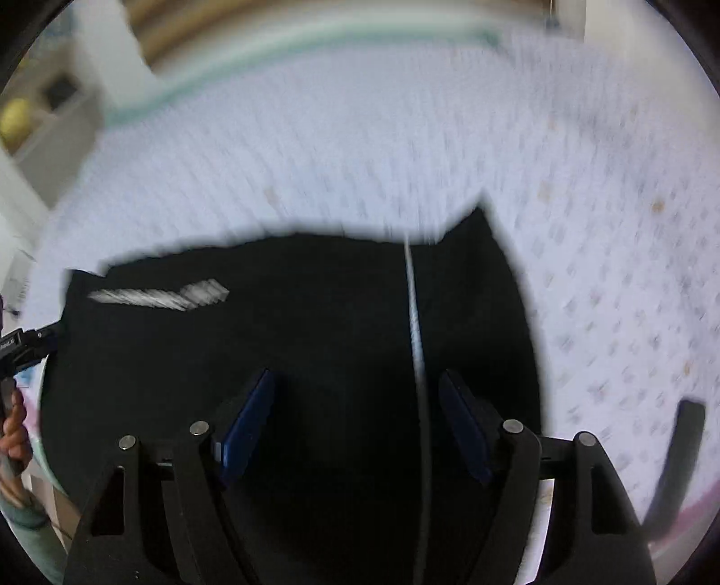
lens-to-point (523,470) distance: 5.8 centimeters
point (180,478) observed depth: 5.4 centimeters
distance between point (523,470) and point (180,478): 9.7 centimeters
